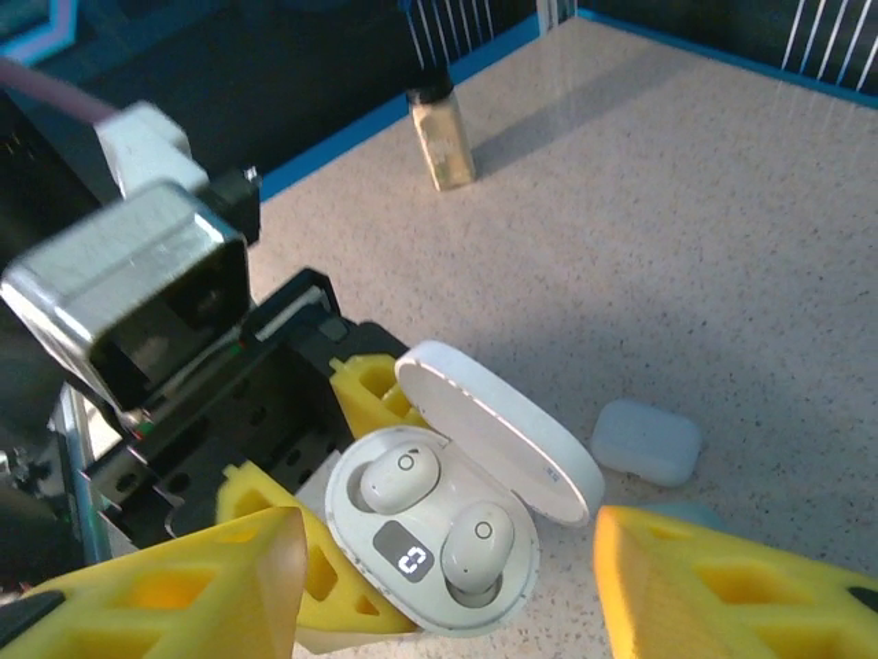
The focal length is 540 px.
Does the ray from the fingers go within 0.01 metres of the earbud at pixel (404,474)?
No.
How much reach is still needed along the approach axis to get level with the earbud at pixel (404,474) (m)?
About 0.038 metres.
